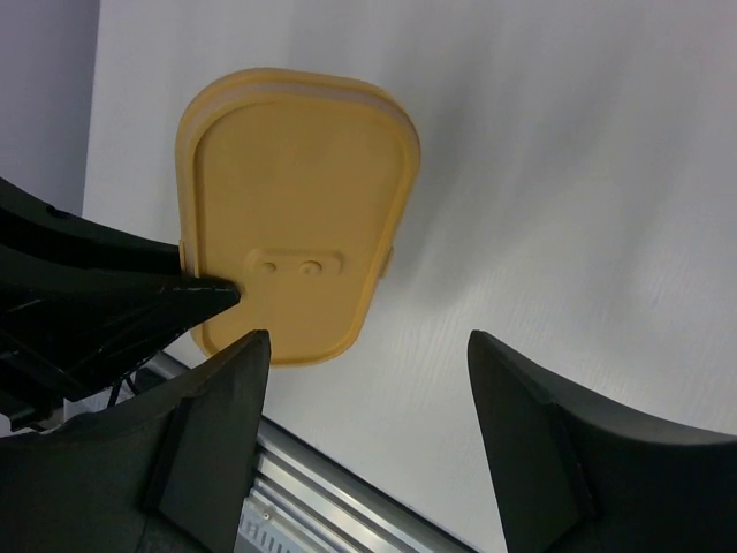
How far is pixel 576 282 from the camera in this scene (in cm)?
30.3

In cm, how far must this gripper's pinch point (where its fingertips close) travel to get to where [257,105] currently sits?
9.5

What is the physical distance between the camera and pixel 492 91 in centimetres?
31.6

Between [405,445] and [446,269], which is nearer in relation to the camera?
[446,269]

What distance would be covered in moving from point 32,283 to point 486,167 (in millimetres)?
273

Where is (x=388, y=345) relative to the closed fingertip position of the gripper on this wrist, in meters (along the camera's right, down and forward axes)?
(0.015, 0.034, 0.229)

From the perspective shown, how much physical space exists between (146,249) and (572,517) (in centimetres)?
20.5

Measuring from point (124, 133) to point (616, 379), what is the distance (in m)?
0.555

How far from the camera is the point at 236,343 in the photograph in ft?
0.423

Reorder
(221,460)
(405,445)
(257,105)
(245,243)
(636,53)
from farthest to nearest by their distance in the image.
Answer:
1. (405,445)
2. (636,53)
3. (245,243)
4. (257,105)
5. (221,460)

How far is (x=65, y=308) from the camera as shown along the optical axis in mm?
180

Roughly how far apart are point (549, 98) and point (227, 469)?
0.295 meters

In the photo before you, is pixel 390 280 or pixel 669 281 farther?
pixel 390 280

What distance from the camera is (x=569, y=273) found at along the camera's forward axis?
0.304 m

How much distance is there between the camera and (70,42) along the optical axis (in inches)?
21.43

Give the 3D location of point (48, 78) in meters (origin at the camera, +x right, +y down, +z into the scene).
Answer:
(-0.393, -0.245, 0.540)

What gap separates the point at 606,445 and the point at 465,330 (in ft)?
0.929

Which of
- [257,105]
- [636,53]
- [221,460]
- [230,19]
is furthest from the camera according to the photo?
[230,19]

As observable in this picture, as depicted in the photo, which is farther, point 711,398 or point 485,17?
point 485,17

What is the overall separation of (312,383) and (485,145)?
0.256m

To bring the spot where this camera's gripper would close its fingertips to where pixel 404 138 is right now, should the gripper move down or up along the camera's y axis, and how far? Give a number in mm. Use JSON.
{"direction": "up", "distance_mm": 78}

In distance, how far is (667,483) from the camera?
0.052 meters

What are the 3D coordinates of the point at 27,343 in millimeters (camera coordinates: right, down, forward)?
(-132, 24, 170)

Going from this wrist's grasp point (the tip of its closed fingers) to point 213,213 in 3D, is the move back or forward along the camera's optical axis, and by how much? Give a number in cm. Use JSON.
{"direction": "forward", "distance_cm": 4.9}

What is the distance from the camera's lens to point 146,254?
8.43 inches

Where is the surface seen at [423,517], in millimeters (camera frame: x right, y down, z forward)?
(43, 202, 383)

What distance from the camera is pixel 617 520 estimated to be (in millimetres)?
64
